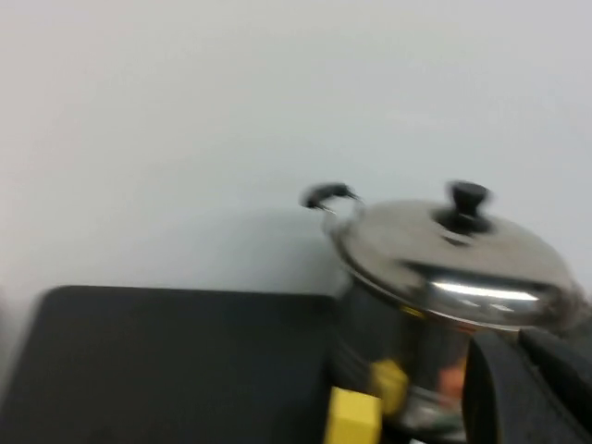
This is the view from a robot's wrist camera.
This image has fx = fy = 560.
If told to leave out the wider object, which of the lid or the black knob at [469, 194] would you keep?
1) the black knob 2) the lid
1
Which would take fewer copies to span the length of a table: the lid or the black knob?
1) the black knob 2) the lid
2
The black knob gets reached by a sideways scan starting at the image centre if the scan goes which way, left or right?
1) left 2) right
2
